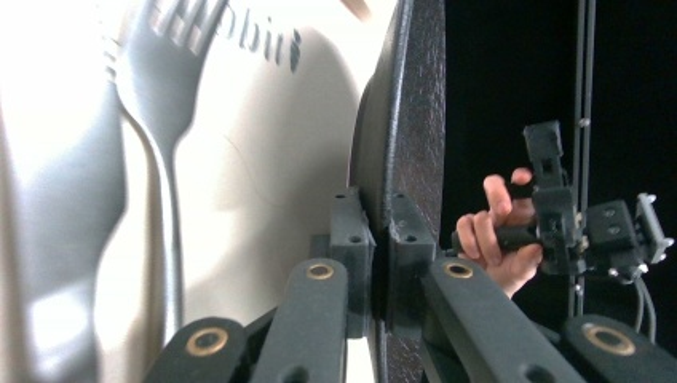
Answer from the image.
<question>What is the true 3D distance from point (90, 292) to point (174, 280)?
(1) 3.9 cm (2) 2.3 cm</question>
<answer>(2) 2.3 cm</answer>
<question>Which has the larger depth value, point (174, 280) or point (460, 316)?
(1) point (174, 280) (2) point (460, 316)</question>
<answer>(1) point (174, 280)</answer>
<question>Give the depth of point (564, 55) relative to the camera.
(1) 55.4 cm (2) 84.9 cm (3) 36.1 cm (4) 130.0 cm</question>
<answer>(2) 84.9 cm</answer>
<question>Distance from camera to point (514, 221): does it exceed 70 cm?
(1) Yes (2) No</question>
<answer>(2) No</answer>
<question>depth from camera for point (620, 106)
(1) 51.1 cm (2) 82.2 cm</question>
<answer>(2) 82.2 cm</answer>
